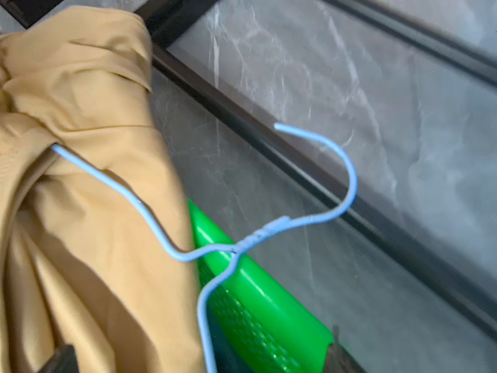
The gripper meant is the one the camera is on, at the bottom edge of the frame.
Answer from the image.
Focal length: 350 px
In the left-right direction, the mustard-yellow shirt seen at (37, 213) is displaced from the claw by nine centimetres to the left.
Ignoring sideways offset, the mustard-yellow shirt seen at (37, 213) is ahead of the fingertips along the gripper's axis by ten centimetres.
